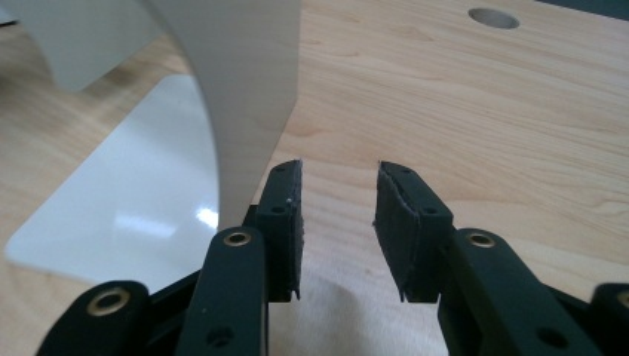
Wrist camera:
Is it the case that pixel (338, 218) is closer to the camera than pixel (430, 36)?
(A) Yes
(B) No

A

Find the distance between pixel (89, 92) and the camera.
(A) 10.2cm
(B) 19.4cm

B

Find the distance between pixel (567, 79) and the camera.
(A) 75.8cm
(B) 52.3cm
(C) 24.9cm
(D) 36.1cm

C

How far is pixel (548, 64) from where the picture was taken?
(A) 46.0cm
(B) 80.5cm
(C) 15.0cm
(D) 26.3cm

D

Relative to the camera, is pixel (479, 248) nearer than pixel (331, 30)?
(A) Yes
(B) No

A

